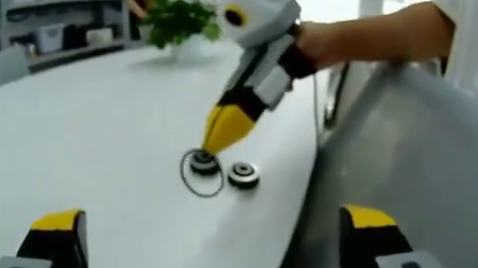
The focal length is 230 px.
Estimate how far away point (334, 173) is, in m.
0.280
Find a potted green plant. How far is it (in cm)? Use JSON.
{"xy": [183, 26], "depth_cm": 86.7}
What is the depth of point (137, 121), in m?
0.451
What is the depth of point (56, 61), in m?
2.236
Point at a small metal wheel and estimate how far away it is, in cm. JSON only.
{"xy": [242, 175], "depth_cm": 27.5}
